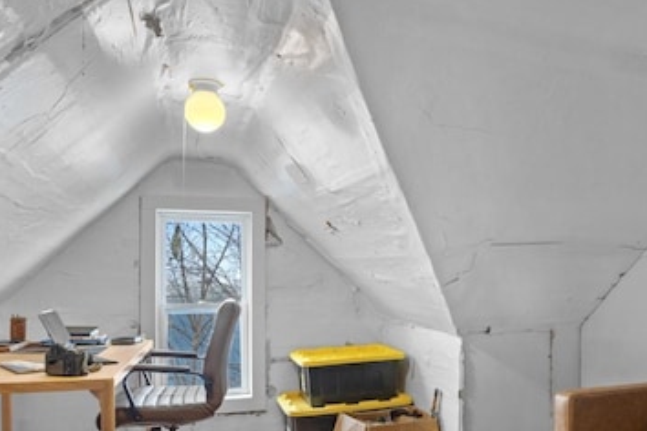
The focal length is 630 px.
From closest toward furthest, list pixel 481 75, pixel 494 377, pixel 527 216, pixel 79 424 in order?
pixel 481 75, pixel 527 216, pixel 494 377, pixel 79 424

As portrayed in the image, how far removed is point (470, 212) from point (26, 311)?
284 centimetres

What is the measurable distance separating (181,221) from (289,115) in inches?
70.8

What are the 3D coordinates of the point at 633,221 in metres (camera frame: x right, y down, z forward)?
(1.48, 0.02, 2.82)

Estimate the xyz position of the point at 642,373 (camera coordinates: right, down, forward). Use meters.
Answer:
(1.62, 0.80, 2.92)

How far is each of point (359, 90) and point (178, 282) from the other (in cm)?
258

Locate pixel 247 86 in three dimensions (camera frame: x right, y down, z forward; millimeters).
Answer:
(-306, -537, 2805)

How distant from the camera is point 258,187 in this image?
4.28 meters

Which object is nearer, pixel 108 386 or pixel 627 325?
pixel 108 386

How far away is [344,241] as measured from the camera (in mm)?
3649

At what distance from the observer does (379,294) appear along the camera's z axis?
13.0 ft

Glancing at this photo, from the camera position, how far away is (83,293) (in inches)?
162

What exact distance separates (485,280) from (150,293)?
2.22 m

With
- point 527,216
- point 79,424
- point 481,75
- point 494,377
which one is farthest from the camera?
point 79,424

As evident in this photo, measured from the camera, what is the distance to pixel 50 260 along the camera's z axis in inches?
160

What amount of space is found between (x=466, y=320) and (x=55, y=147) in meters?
2.01

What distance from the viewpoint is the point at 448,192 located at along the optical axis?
2.56 m

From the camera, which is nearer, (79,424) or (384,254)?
(384,254)

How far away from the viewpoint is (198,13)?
2086mm

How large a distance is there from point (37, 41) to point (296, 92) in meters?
1.11

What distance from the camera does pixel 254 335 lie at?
424 cm

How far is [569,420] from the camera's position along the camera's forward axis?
2.32 metres

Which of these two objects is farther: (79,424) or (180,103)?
(79,424)
